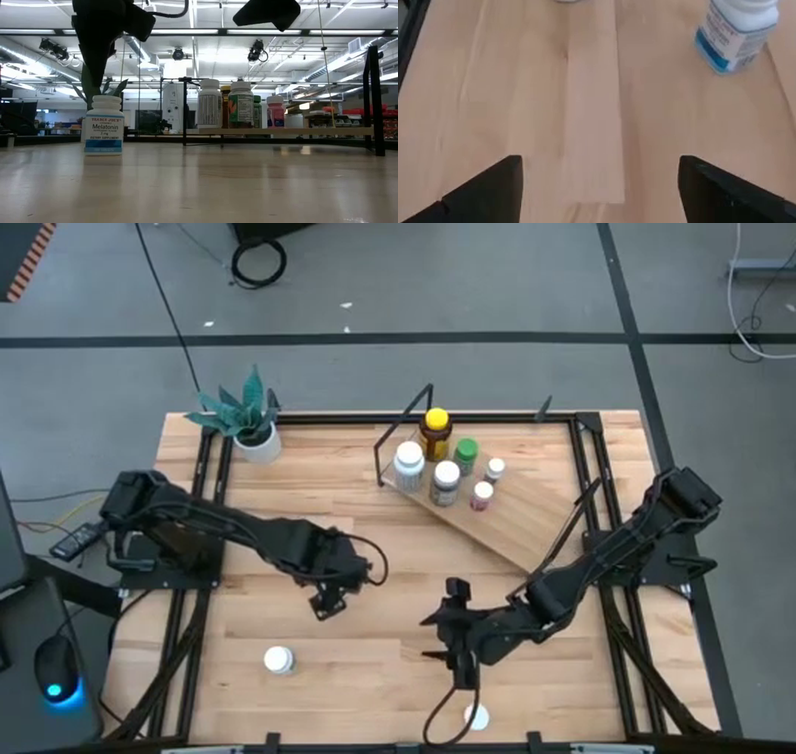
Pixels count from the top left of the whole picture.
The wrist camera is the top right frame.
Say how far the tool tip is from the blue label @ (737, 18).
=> 21 cm.
